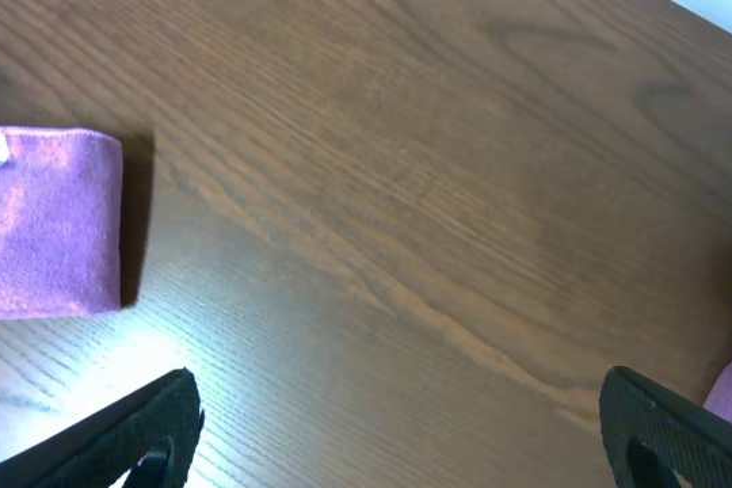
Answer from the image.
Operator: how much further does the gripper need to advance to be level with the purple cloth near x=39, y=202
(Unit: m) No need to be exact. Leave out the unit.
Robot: 0.20
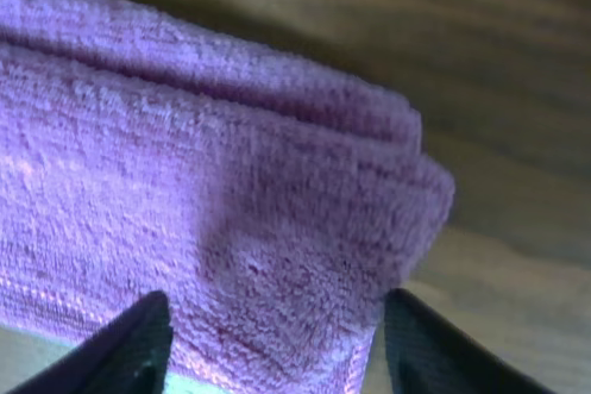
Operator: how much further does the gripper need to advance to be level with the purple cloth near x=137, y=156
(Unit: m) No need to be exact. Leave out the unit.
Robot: 0.02
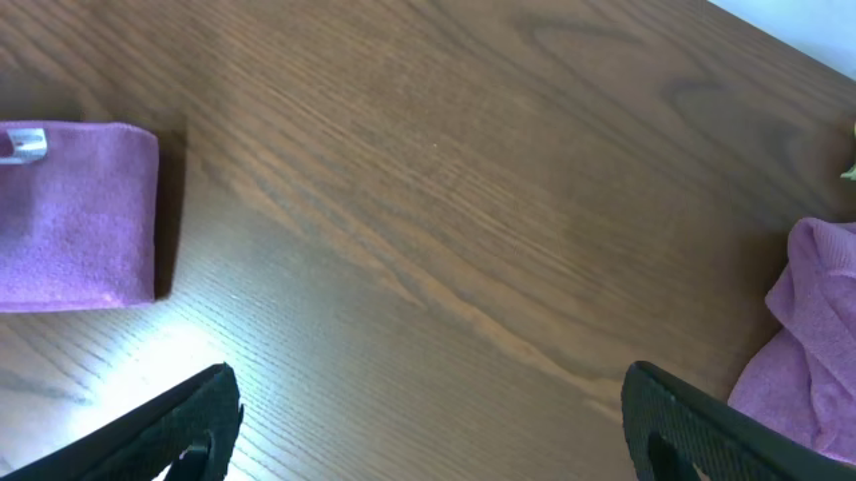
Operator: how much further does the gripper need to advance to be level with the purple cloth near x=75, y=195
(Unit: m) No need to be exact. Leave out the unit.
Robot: 0.20
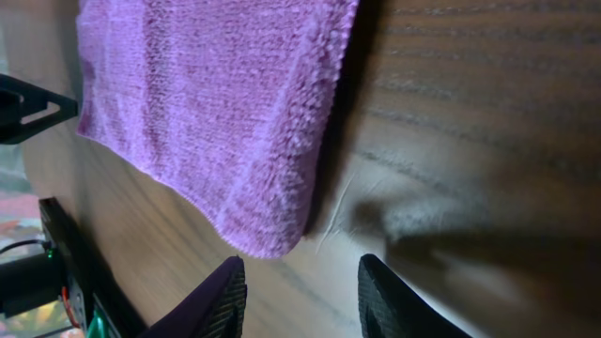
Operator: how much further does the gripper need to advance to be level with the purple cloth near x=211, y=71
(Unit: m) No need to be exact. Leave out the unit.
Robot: 0.07
